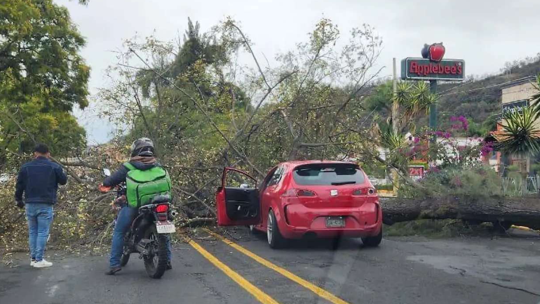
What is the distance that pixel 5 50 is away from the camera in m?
24.1

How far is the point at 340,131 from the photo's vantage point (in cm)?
1498

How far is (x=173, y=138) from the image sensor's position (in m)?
14.7

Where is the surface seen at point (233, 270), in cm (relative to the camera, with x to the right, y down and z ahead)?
(-51, 163, 842)

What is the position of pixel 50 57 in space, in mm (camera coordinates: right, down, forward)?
(-8841, -3807, 24625)

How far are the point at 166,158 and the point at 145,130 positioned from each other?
1632 millimetres

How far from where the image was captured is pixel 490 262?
9.16 metres

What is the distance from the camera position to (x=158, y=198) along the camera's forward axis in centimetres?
784

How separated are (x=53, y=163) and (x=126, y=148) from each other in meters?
5.15

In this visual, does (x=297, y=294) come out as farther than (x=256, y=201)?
No

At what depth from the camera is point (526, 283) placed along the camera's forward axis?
296 inches

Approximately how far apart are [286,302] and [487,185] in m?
7.91

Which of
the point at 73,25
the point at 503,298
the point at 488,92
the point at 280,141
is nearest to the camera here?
the point at 503,298

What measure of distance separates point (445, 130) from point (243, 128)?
19.2 ft

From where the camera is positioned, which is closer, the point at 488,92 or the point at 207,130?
the point at 207,130

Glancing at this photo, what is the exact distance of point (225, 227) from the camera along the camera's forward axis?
533 inches

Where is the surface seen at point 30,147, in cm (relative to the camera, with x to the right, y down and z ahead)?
(-609, -11, 1546)

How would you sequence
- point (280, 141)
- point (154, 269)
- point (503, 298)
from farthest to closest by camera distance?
point (280, 141)
point (154, 269)
point (503, 298)

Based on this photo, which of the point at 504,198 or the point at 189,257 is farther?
the point at 504,198

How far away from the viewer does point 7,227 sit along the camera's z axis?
1234cm

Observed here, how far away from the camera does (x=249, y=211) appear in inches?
460

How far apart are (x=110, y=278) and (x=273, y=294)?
2460 millimetres

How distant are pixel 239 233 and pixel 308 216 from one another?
3.16 meters
